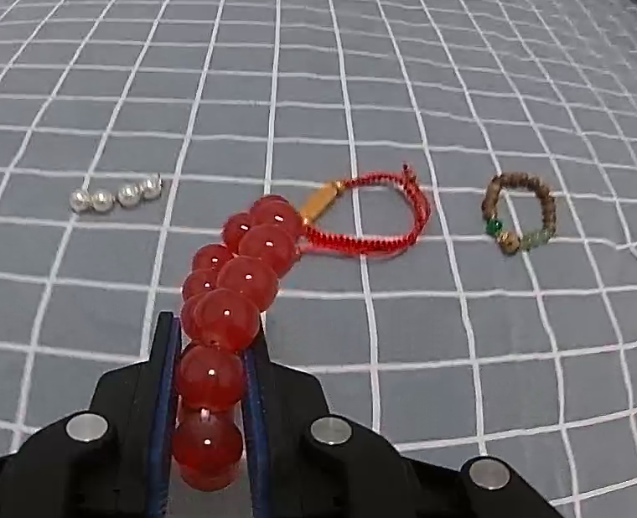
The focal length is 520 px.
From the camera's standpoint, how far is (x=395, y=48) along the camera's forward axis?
400 millimetres

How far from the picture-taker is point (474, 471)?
0.234 ft

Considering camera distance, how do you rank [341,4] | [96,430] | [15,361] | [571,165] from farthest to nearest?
1. [341,4]
2. [571,165]
3. [15,361]
4. [96,430]

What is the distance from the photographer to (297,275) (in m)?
0.246

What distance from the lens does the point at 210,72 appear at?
34.0 cm

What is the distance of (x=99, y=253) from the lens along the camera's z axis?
0.235 metres

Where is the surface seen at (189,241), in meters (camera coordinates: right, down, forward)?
(-0.063, -0.008, 0.247)

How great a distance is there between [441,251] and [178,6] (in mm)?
305

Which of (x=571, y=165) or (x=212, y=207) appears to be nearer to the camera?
(x=212, y=207)

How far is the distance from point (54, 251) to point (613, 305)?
1.012ft

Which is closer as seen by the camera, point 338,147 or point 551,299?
point 551,299

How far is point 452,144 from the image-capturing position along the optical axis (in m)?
0.329

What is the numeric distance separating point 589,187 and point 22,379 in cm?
36.1

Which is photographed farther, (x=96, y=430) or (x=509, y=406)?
(x=509, y=406)

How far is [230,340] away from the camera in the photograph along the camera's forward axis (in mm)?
100

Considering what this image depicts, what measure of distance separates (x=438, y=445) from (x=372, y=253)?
0.101m

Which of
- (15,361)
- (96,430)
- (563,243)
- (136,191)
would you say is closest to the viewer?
(96,430)

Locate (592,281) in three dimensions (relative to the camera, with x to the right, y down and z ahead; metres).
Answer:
(0.164, 0.017, 0.276)

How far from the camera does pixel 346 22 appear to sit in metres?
0.415

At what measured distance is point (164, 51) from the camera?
13.69 inches

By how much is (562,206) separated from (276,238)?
255mm

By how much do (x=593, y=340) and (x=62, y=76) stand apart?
0.378 m

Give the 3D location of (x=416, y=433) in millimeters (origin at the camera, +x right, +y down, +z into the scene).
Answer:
(44, 75, 211)
